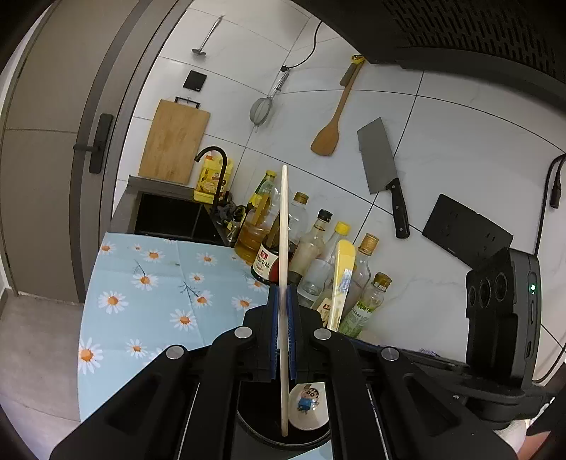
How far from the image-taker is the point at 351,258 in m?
0.161

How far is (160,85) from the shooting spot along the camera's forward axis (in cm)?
67.1

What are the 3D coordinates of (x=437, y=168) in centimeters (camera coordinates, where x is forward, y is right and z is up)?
(33.9, 30.3, 13.4)

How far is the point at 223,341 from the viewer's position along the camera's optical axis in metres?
0.073

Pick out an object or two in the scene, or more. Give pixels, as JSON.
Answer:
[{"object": "black holder", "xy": [258, 430]}, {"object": "pale chopstick", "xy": [284, 226]}]

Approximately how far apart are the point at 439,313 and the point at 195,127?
1.083 metres

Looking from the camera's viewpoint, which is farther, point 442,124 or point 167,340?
point 442,124

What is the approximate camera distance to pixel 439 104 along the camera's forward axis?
323 mm

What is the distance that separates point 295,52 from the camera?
0.805 m

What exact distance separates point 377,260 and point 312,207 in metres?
0.252

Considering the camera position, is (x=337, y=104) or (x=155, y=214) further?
(x=155, y=214)

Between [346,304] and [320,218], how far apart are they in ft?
0.677

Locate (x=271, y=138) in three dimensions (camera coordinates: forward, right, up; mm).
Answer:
(842, -54, 408)

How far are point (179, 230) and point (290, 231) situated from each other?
65.9 centimetres

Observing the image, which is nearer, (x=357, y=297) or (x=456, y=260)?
(x=456, y=260)

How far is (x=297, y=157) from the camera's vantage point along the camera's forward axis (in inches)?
27.30

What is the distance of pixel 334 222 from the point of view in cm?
54.3

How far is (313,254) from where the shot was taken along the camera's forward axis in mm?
513
